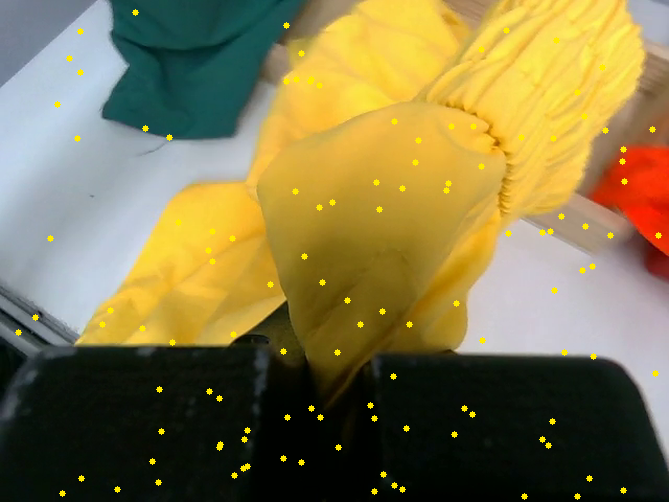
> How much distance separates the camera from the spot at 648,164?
36.6cm.
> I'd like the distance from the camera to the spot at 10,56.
51.5cm.
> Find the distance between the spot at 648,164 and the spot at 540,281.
13.7cm.
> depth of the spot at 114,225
42.6cm.
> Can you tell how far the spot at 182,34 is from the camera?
41.9cm.
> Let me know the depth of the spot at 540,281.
39.9cm.
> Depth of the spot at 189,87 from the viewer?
45.9cm.
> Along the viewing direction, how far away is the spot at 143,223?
42.7cm.
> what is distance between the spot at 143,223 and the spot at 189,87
16.1cm.
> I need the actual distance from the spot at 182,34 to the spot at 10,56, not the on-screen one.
27.8cm.
